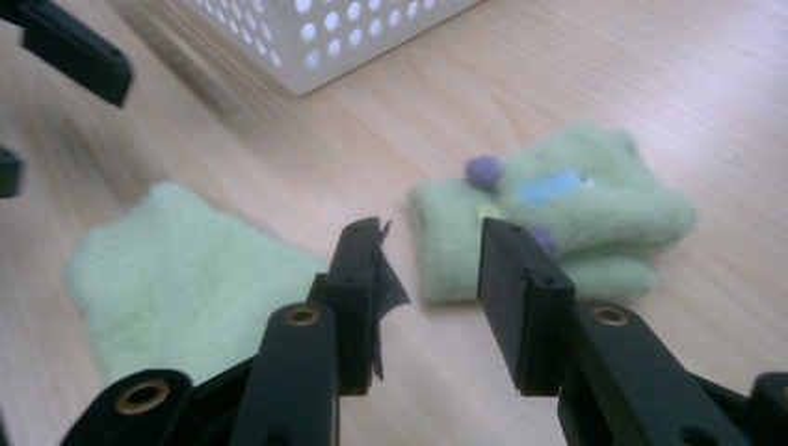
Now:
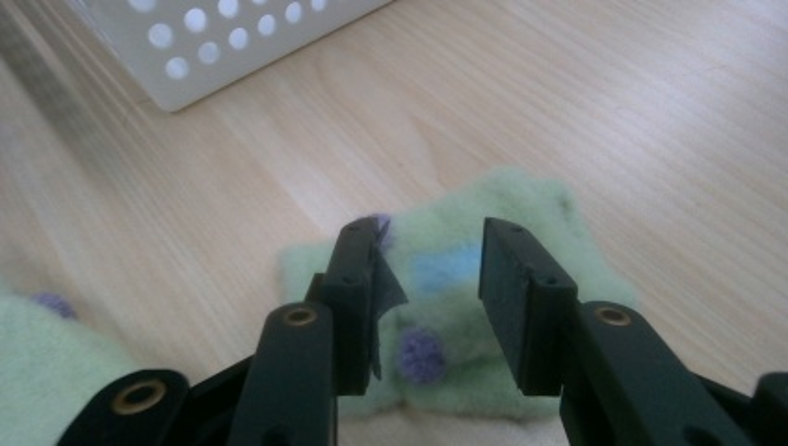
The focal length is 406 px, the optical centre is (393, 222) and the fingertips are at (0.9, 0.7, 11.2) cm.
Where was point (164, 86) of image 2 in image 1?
[301, 73]
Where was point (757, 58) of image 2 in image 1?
[778, 46]
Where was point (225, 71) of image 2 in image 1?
[342, 63]
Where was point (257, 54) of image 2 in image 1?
[366, 50]
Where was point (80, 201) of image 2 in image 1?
[242, 160]
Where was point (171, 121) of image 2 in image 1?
[301, 103]
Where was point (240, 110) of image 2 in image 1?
[353, 94]
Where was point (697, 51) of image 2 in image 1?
[724, 41]
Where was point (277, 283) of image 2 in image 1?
[404, 214]
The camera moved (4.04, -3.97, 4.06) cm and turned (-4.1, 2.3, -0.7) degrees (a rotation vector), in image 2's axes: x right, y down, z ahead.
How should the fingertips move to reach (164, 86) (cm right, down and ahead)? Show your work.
Same point in image 1: (301, 73)
Lens distortion: small
With the camera's turn undone = (301, 73) rotated by (4.1, -2.3, 0.7) degrees = (283, 36)
Parallax in x = 283 - 164 = 119 px
Pixels from centre = 283 - 393 = -110 px
Depth = (focal length × move right - pixels from centre × move ahead) / parallax = (406 × 4.04 - (-110) × 4.06) / 119 = (1640.24 - (-446.6)) / 119 = 2086.84 / 119 = 17.5 cm
Right of the camera = (x - centre x) × depth / focal length = (164 - 393) × 17.5 / 406 = -9.9 cm
Down from the camera = (y - centre y) × depth / focal length = (86 - 222) × 17.5 / 406 = -5.9 cm
Offset = (right, down, depth) - fingertips = (-9.9, -5.9, 17.5) - (0.9, 0.7, 11.2) = (-10.8, -6.6, 6.3) cm
Would closing now pinch that exact spot? no
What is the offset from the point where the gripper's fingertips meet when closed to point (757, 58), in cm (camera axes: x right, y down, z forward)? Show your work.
Same point in image 1: (778, 46)
Lens distortion: small
With the camera's turn undone = (778, 46) rotated by (4.1, -2.3, 0.7) degrees = (762, 22)
Parallax in y = 22 - 58 = -36 px
Pixels from centre = 22 - 222 = -200 px
Depth = (focal length × move down - pixels from centre × move ahead) / parallax = (406 × (-3.97) - (-200) × 4.06) / (-36) = (-1611.82 - (-812)) / (-36) = -799.82 / (-36) = 22.2 cm
Right of the camera ≈ 20.1 cm
Down from the camera ≈ -9.1 cm
Offset = (right, down, depth) - fingertips = (20.1, -9.1, 22.2) - (0.9, 0.7, 11.2) = (19.2, -9.8, 11.0) cm
Would closing now pinch that exact spot? no
